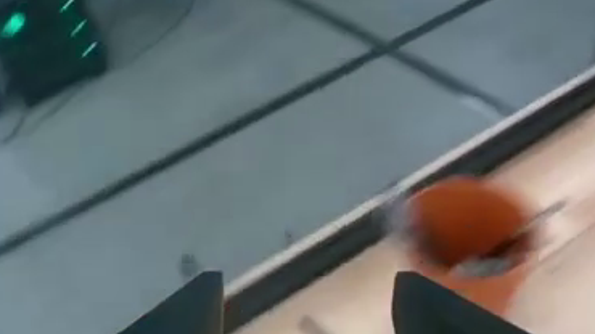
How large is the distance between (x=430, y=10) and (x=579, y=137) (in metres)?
2.182

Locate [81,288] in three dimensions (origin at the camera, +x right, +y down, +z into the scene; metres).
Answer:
(-0.689, 0.386, 1.601)

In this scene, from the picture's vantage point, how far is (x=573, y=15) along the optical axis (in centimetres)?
229.1

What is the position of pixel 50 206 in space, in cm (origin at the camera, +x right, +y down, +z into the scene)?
(-94.4, 15.1, 193.4)

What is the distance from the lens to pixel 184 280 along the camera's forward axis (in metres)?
1.555

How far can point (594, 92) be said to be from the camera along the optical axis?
54.4 cm

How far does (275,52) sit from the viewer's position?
250.9 centimetres

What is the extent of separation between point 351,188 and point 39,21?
173.6 cm

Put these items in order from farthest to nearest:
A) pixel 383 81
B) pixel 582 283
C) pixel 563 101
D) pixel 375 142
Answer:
pixel 383 81 → pixel 375 142 → pixel 563 101 → pixel 582 283

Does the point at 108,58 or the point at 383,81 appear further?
the point at 108,58

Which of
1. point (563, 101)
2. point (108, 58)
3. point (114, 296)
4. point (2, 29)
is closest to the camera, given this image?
point (563, 101)

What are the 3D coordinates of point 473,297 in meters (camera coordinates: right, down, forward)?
(0.101, 0.076, 0.300)

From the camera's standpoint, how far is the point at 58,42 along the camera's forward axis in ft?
8.196

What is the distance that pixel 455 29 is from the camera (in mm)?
2380

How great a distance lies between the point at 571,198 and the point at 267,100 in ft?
5.998

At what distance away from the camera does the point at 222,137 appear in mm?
2078

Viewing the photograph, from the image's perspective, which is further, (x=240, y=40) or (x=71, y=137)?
(x=240, y=40)

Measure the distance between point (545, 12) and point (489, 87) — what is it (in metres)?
0.618

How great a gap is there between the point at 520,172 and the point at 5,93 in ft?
9.037

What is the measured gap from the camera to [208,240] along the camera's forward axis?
1669 mm

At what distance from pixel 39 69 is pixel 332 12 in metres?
1.483

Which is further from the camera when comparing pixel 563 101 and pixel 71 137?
pixel 71 137

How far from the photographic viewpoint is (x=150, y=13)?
3110 millimetres
